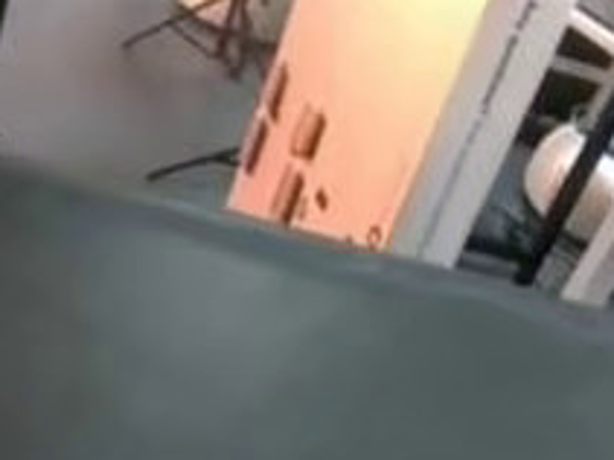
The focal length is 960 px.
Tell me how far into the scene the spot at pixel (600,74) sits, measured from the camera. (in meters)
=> approximately 4.187 m
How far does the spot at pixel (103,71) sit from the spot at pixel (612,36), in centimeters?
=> approximately 190.8 cm
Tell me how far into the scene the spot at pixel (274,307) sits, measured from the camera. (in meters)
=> approximately 0.502 m
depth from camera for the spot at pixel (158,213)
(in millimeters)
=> approximately 546 mm
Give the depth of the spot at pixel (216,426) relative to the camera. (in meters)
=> approximately 0.401 m
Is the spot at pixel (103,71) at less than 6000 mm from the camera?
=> yes
